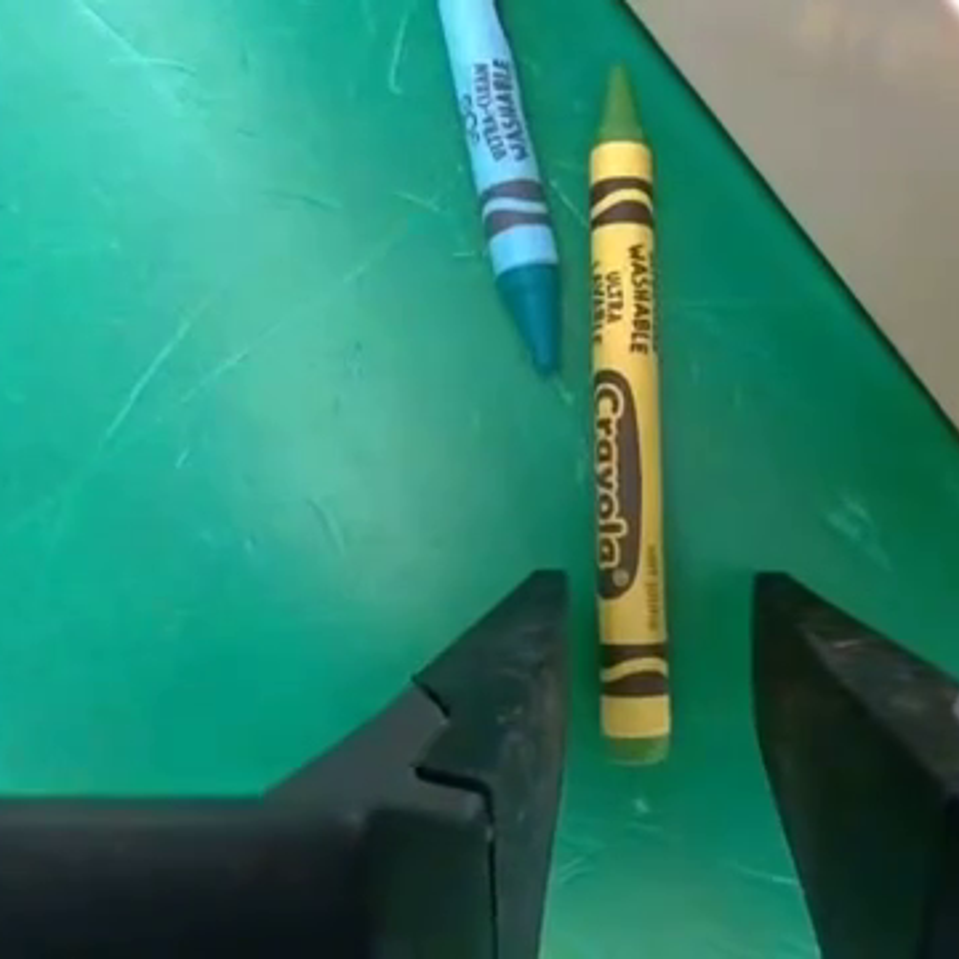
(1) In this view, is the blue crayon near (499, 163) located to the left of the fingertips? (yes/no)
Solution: yes
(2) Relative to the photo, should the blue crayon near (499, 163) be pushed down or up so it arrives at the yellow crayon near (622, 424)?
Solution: down
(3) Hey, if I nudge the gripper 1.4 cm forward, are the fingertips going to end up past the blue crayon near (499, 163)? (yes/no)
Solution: no
